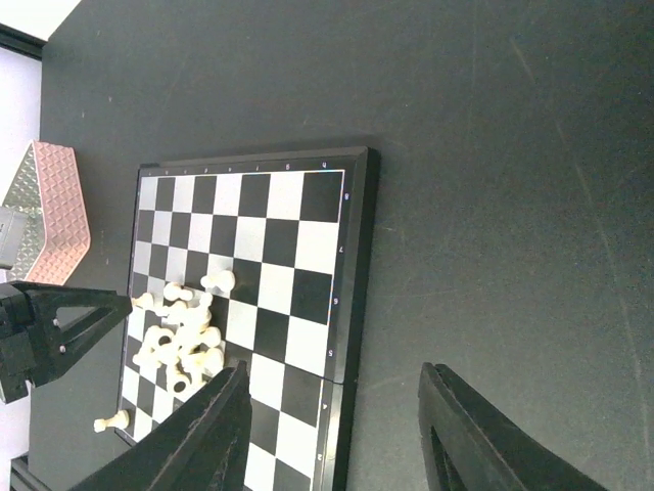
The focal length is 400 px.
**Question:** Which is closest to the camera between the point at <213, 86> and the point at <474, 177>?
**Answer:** The point at <474, 177> is nearer the lens.

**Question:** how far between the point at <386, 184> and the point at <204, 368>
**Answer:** Somewhere around 20.0 cm.

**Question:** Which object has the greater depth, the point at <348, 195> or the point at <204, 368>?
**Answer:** The point at <204, 368>, it's more distant.

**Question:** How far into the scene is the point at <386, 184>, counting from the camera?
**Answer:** Approximately 24.1 cm.

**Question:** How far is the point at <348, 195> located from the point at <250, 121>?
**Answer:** It comes to 13.3 cm.

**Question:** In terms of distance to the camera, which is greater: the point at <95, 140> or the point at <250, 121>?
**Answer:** The point at <95, 140> lies farther out.

